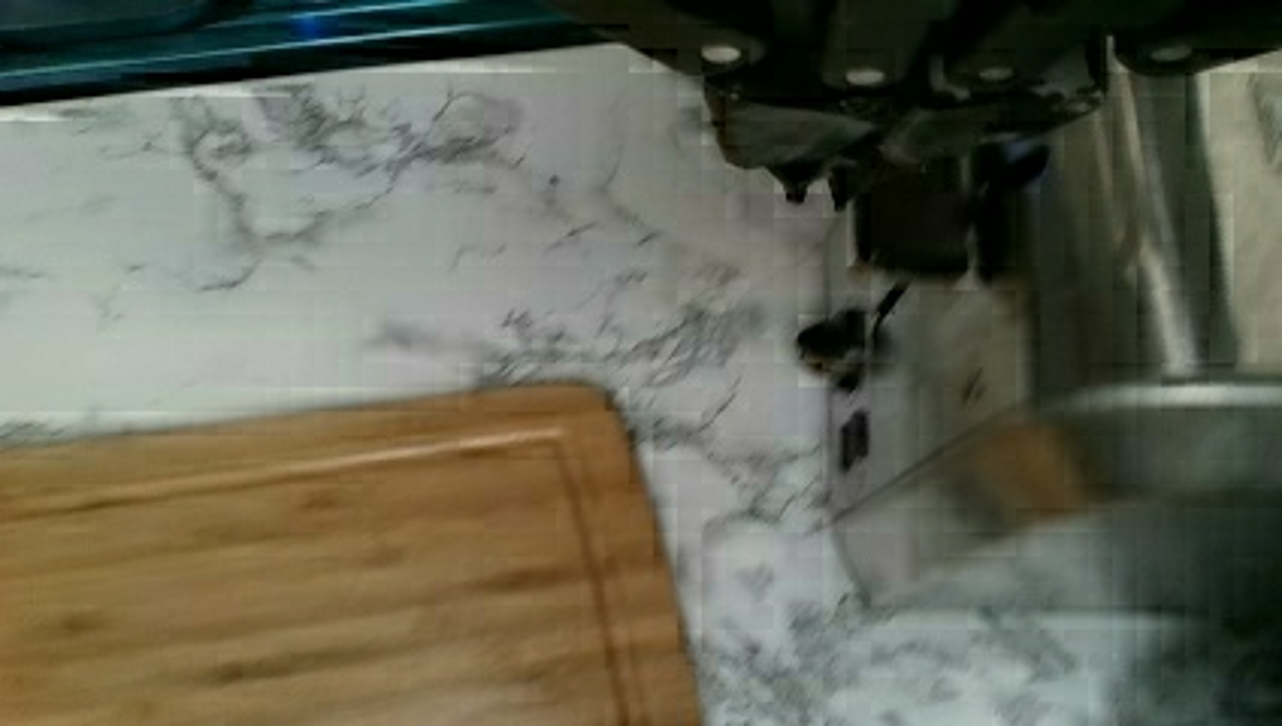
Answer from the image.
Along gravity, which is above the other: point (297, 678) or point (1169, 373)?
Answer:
point (1169, 373)
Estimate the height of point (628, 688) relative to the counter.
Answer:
approximately 0.8 inches
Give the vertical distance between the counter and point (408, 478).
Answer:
approximately 0.8 inches
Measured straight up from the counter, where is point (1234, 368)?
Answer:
approximately 7.3 inches
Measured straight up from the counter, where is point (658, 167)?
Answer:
approximately 0.0 inches
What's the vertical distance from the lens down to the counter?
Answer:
approximately 13.7 inches
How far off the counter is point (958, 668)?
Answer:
approximately 0.0 inches
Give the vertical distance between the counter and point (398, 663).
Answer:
approximately 0.8 inches
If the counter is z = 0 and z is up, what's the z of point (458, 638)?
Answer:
approximately 0.8 inches
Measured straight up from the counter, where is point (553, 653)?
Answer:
approximately 0.8 inches
